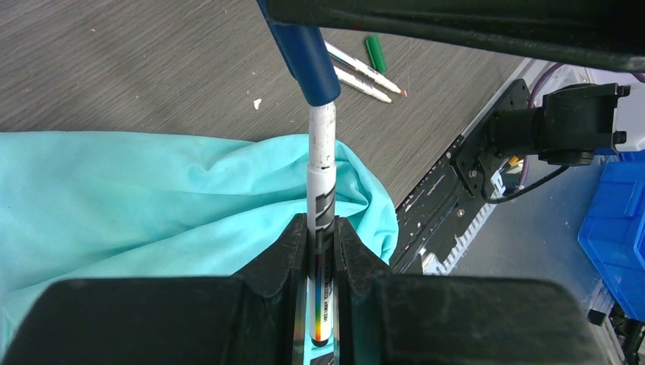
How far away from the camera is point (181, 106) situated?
27.0 centimetres

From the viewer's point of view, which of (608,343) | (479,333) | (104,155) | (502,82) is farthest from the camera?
(608,343)

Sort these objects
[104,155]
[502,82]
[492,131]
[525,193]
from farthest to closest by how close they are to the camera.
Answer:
[525,193] → [502,82] → [492,131] → [104,155]

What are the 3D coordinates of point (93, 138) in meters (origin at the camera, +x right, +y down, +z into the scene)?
(-0.157, -0.031, 0.224)

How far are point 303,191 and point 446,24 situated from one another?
9.68 inches

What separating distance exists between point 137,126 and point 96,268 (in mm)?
108

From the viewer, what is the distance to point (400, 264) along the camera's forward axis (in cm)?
39.4

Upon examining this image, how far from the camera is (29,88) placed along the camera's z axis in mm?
222

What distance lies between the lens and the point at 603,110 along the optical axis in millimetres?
337

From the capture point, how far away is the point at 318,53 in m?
0.08

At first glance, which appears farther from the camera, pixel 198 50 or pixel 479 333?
pixel 198 50

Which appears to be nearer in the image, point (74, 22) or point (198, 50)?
point (74, 22)

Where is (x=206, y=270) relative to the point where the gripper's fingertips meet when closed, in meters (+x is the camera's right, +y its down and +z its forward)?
(-0.087, 0.048, 0.102)

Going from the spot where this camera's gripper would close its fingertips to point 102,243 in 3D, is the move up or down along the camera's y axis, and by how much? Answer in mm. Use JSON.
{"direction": "down", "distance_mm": 25}

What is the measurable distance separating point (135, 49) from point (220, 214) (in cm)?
14.4

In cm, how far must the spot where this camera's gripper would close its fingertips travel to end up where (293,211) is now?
13.5

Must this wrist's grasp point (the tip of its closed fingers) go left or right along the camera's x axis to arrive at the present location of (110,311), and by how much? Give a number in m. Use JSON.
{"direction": "left", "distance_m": 0.019}

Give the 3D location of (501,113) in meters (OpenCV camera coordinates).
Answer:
(0.249, -0.098, 0.453)

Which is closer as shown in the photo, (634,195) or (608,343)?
(634,195)

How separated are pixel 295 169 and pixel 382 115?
135 mm

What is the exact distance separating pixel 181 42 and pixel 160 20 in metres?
0.02

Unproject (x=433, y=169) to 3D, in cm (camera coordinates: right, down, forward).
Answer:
(14.1, -1.9, 41.8)

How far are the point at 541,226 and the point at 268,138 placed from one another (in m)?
0.51

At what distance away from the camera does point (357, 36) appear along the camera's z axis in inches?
13.88

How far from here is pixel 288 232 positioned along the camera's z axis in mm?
117

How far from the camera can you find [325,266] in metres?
0.12

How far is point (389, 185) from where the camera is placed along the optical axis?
38.2 cm
